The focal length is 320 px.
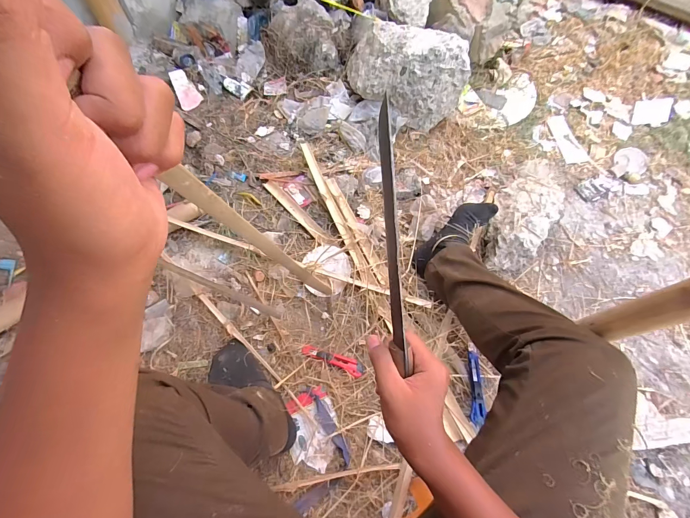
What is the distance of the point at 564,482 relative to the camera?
34.5 cm

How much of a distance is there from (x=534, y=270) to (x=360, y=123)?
64.2 cm

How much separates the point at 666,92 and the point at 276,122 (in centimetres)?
132.1

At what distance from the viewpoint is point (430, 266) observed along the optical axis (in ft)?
2.474

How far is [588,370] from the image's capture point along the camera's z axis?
0.397 meters

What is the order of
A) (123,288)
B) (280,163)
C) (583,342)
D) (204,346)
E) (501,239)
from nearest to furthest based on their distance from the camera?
(123,288)
(583,342)
(204,346)
(501,239)
(280,163)

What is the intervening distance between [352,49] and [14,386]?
1.165 meters

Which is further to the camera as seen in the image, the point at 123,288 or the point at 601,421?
the point at 601,421

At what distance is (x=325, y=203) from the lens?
2.812 ft

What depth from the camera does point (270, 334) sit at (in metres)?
0.730

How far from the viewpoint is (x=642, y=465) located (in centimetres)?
65.7

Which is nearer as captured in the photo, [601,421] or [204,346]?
[601,421]

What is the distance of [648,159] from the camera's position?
989 millimetres

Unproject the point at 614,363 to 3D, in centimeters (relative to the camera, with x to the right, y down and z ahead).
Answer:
(34.1, 13.2, 40.7)

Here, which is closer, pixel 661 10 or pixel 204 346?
pixel 204 346

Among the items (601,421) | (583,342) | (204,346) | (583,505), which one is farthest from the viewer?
(204,346)

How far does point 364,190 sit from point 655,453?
87.7cm

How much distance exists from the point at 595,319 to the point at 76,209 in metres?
0.585

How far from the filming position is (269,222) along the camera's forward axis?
2.772ft

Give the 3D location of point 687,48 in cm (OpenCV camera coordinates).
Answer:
(121.7, -74.6, 114.4)

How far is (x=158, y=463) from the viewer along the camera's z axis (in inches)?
9.67

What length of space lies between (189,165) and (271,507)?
876 millimetres

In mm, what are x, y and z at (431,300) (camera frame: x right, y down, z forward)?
(202, 97, 749)
